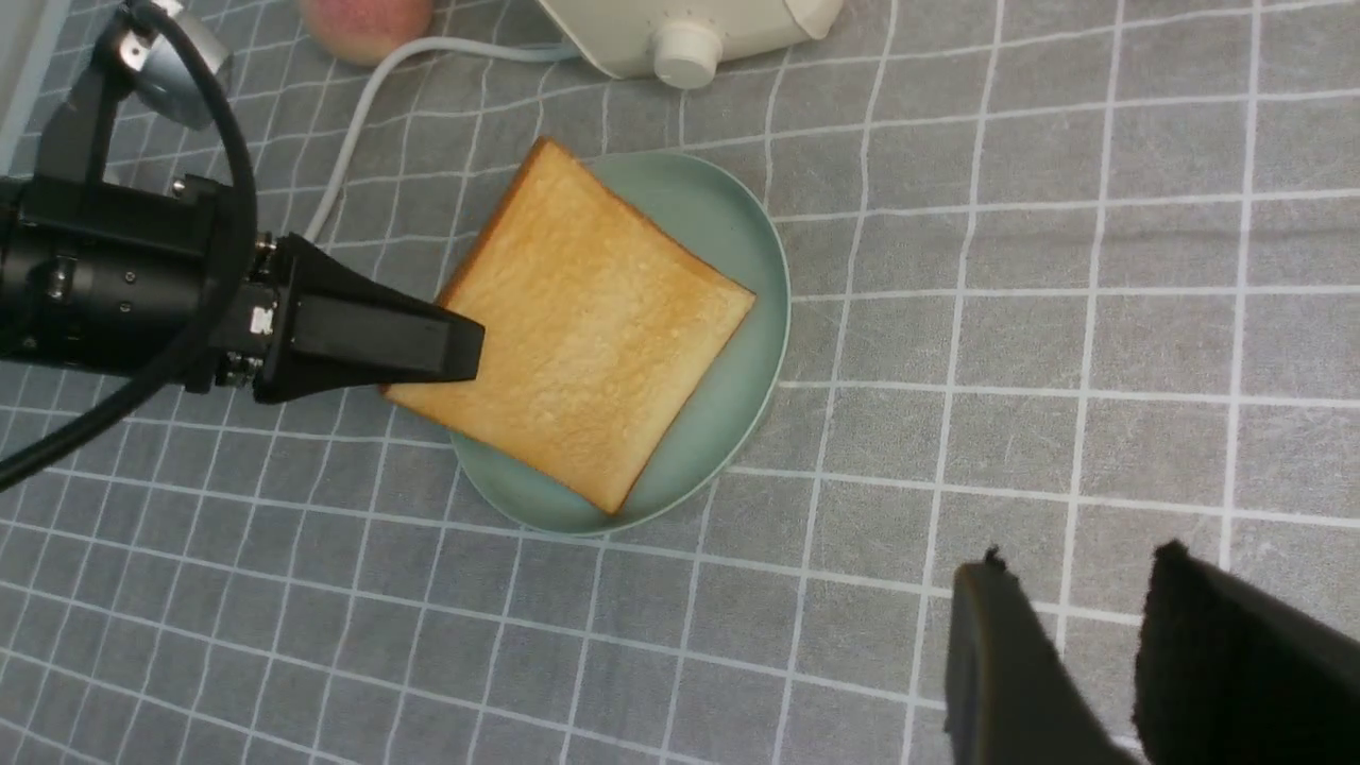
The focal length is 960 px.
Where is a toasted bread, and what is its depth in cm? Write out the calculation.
Pixel: (611, 315)
Edge pixels: (498, 449), (647, 219)
Span in the image = √((647 - 498)² + (449 - 219)²) = 274 px
Physical span ≈ 11.7 cm
Distance from the camera = focal length · physical span / span in the image = 960 · 11.7 / 274 = 41.0 cm
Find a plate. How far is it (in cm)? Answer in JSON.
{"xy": [682, 189], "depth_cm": 46.8}
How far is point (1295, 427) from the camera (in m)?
0.323
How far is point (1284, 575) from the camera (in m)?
0.312
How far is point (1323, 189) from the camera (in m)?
0.341
